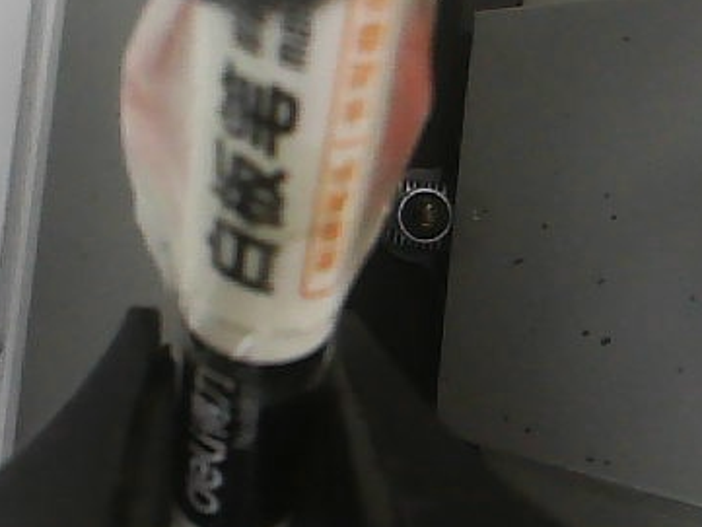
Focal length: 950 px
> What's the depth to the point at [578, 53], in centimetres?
70.8
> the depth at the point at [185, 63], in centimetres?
7.3
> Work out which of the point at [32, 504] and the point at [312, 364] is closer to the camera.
point at [32, 504]
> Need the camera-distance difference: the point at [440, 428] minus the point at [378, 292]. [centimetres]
-86.9
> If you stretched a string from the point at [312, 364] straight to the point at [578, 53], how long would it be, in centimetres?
65.9
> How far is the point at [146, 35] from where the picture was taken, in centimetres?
8.2
